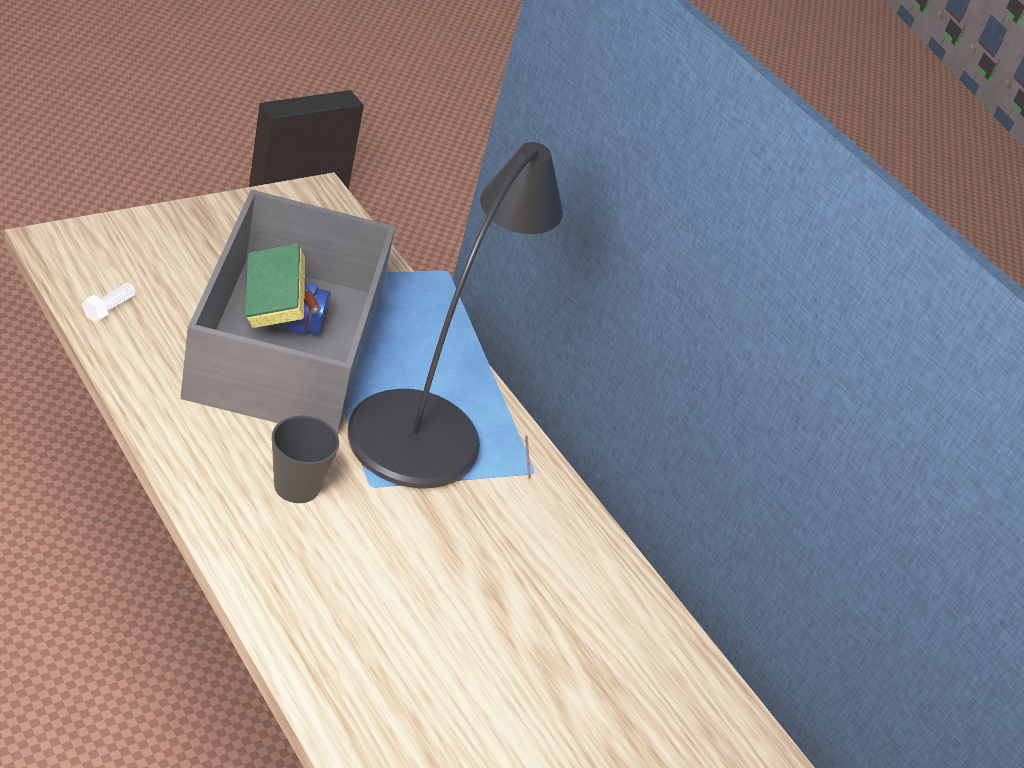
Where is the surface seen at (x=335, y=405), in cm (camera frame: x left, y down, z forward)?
(21.7, 2.6, 182.6)

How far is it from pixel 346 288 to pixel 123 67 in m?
2.04

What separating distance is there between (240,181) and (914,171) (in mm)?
1995

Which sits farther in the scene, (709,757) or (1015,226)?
(1015,226)

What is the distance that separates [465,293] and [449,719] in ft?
3.73

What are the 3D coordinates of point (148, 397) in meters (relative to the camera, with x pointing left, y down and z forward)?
(0.451, 0.017, 1.842)

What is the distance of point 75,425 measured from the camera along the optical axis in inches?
114.20

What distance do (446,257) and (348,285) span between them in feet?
4.89

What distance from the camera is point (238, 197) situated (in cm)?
217.9

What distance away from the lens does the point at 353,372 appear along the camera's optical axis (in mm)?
1871

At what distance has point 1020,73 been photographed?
4607 millimetres

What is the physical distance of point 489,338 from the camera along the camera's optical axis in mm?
2574

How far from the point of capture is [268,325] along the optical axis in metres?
1.97

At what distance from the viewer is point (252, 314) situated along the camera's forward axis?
1871 millimetres

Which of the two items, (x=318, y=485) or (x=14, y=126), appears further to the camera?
(x=14, y=126)

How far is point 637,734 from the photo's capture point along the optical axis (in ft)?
5.36
